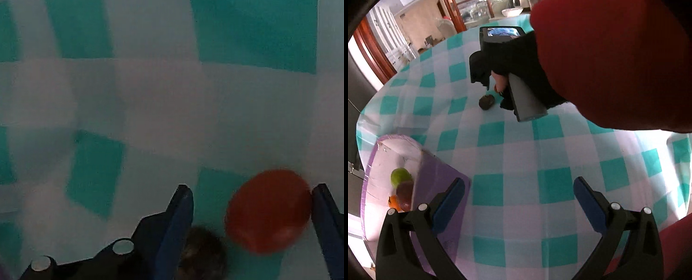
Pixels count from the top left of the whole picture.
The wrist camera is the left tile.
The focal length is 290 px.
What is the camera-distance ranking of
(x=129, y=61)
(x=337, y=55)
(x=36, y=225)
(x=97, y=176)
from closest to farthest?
(x=337, y=55) → (x=129, y=61) → (x=97, y=176) → (x=36, y=225)

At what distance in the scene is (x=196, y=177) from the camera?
0.15 metres

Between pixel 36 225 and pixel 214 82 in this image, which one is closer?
pixel 214 82

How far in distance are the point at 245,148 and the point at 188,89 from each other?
0.04 metres

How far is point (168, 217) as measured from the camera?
0.317ft

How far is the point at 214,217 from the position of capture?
14.4cm

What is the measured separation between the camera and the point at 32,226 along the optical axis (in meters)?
0.23

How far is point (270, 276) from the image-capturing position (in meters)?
0.12

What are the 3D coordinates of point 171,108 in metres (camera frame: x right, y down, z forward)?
(0.000, -0.017, 0.158)

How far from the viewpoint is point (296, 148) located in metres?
0.12

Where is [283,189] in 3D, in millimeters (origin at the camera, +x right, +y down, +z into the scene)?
(44, 20, 109)

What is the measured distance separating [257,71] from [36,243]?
23.0cm

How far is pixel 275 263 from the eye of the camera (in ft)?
0.41

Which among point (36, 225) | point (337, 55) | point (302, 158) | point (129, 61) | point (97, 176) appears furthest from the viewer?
point (36, 225)

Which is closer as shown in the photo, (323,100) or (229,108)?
(323,100)

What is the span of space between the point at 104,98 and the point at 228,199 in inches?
4.01

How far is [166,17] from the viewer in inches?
5.10

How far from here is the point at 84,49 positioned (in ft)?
0.56

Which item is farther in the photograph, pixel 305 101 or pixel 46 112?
pixel 46 112

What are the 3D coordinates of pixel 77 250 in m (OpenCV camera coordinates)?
(-0.074, 0.081, 0.196)

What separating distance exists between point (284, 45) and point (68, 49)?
139 mm

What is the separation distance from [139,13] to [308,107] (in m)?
0.10

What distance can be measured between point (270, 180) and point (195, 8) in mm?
82
